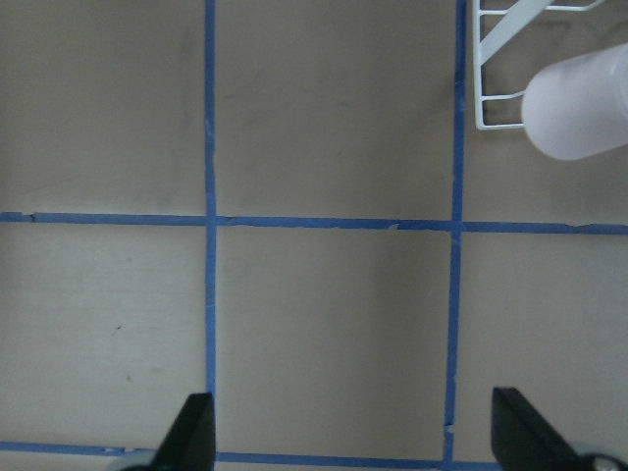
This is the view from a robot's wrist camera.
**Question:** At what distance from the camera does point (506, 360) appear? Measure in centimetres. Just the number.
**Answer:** 44.4

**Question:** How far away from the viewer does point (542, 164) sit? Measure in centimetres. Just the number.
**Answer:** 43.2

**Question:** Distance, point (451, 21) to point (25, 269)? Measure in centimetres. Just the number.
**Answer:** 48.3

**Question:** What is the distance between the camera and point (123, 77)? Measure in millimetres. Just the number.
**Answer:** 439

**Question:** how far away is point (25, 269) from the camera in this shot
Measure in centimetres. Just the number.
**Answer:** 45.4

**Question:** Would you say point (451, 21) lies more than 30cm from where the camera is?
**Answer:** Yep

